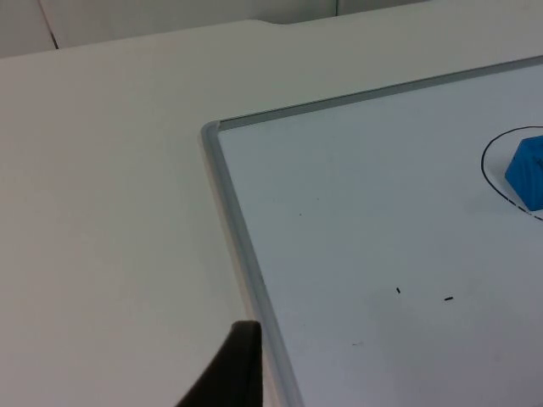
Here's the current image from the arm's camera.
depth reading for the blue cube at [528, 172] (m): 0.49
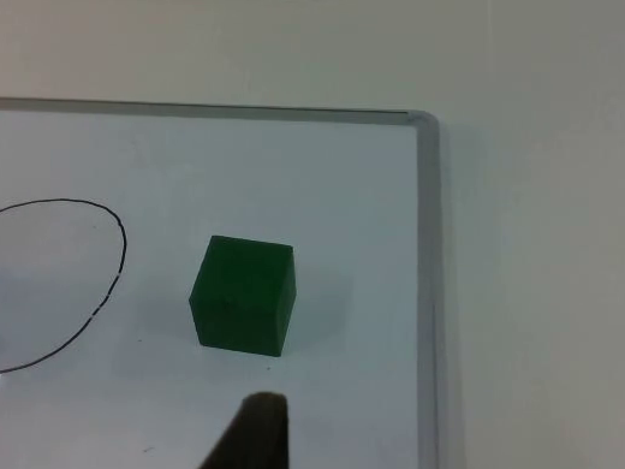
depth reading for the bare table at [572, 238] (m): 0.49
